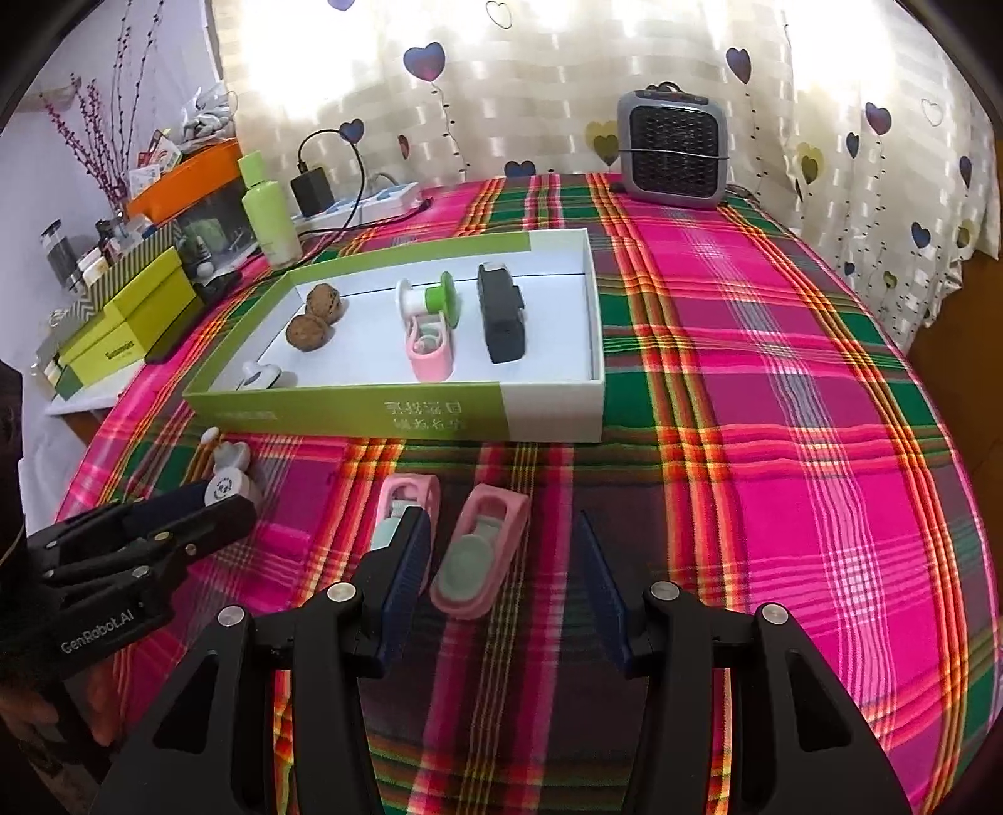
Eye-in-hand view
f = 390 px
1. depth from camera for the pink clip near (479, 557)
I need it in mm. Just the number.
112
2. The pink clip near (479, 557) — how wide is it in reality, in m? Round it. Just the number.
0.02
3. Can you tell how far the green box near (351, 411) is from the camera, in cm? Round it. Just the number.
16
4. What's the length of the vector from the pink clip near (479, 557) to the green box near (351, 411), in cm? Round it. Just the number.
9
